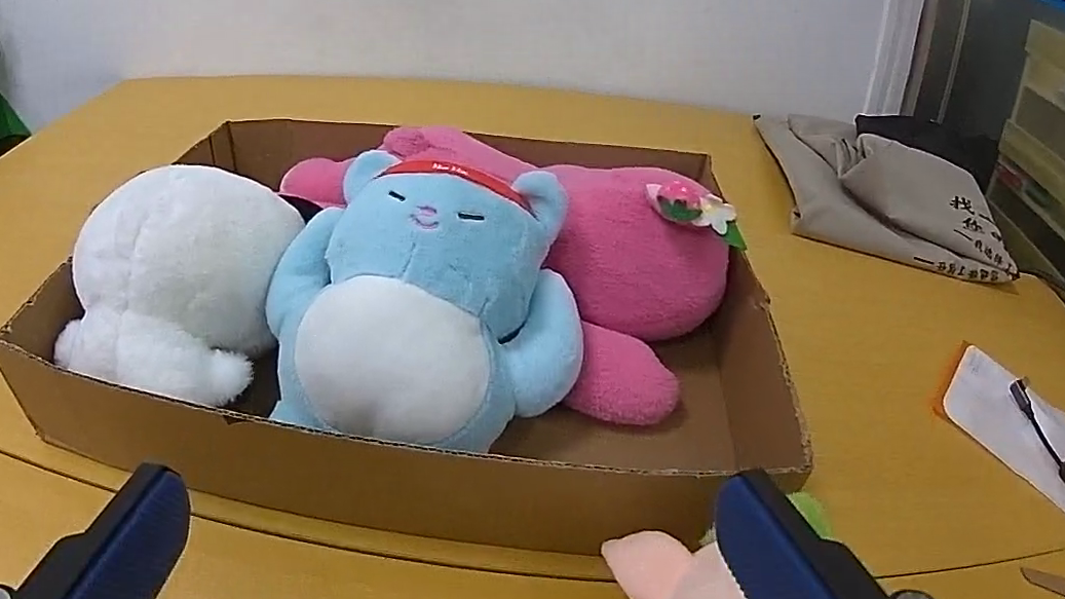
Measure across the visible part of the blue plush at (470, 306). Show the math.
Real span ≈ 17.6 cm
Edges: (272, 281), (580, 321)
Span in the image = √((580 - 272)² + (321 - 281)²) = 311 px
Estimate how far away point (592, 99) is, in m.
0.931
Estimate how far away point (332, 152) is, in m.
0.584
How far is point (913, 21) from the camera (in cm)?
77.0
